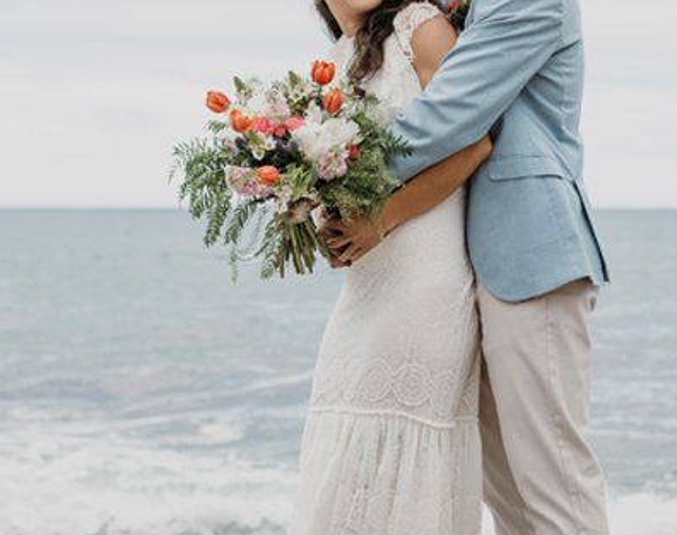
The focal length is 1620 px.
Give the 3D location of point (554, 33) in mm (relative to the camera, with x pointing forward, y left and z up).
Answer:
(3775, -505, 547)

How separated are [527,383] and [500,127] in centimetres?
61

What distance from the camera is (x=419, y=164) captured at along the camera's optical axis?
373cm

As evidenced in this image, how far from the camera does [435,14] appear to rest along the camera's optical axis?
397cm

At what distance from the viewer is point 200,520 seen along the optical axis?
968 cm

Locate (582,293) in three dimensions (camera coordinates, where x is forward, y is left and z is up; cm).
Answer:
(384, -58, -6)

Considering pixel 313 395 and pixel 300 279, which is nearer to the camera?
pixel 313 395

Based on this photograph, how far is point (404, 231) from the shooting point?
3887mm

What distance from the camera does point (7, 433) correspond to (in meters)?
15.2

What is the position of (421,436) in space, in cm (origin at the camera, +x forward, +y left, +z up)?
(393, -20, -41)

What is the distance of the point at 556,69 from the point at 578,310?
1.89ft

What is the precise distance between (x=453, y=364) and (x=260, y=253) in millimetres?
538

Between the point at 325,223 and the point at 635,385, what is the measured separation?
592 inches

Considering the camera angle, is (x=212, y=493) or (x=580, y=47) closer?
(x=580, y=47)

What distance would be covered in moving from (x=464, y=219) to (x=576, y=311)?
0.36 meters

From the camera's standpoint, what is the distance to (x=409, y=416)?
3924mm

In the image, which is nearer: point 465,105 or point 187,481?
point 465,105

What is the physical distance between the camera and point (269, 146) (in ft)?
12.0

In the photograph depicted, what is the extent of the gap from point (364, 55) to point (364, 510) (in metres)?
1.11

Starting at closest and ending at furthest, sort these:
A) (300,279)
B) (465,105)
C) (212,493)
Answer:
(465,105) < (212,493) < (300,279)

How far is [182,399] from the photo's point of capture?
18.2 metres

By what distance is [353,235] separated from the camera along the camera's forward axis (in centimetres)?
380

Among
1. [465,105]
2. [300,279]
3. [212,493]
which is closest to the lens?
[465,105]
